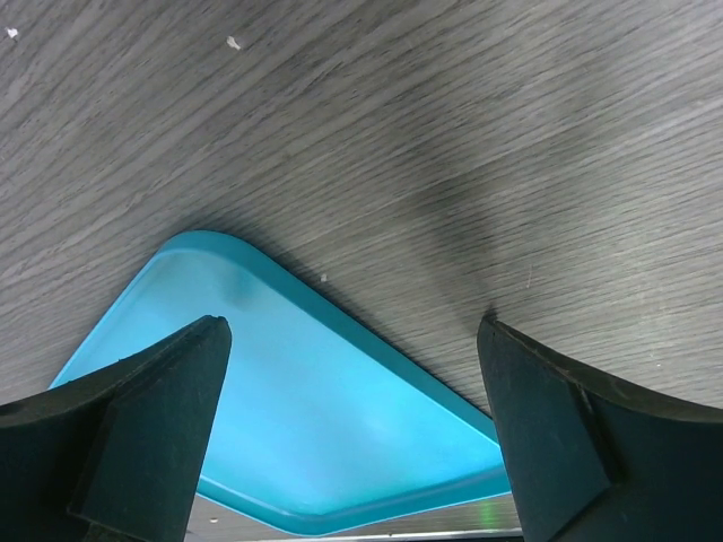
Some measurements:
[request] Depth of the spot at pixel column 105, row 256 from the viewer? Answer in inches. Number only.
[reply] 6.1
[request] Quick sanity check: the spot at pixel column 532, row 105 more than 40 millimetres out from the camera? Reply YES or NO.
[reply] YES
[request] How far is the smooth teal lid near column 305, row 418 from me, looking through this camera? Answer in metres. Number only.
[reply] 0.208
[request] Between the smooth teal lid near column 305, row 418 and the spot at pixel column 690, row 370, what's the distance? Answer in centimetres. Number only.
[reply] 15.4
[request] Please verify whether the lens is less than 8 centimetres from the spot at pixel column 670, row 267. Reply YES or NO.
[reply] NO
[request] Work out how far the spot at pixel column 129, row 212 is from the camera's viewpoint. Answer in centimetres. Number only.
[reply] 13.9
